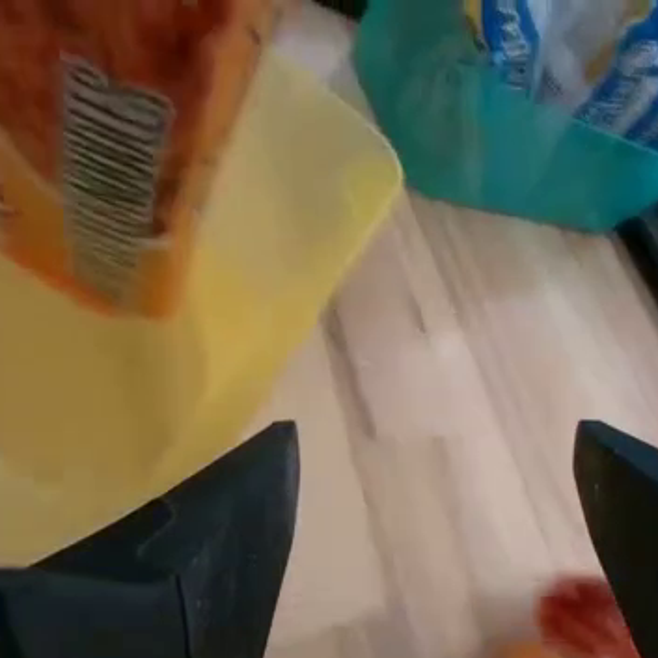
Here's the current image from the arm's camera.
Quick check: fingertips to the translucent yellow plastic bin at (75, 401), along the approach axis, how far?
=> 0.039 m
Which way must you shift to be aligned with the translucent yellow plastic bin at (75, 401): left or right?
=> Left
